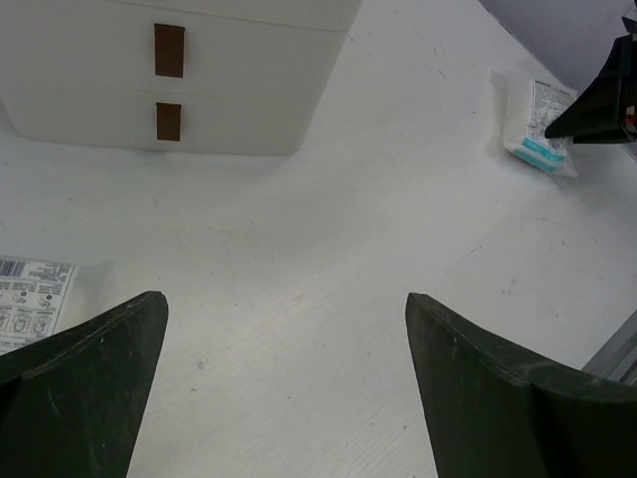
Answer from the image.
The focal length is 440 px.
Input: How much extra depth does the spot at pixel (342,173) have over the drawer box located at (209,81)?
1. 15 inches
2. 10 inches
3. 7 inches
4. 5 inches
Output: 4.
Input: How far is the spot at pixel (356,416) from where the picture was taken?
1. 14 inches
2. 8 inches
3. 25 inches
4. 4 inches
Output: 1.
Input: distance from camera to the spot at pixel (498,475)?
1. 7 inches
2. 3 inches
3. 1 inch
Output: 2.
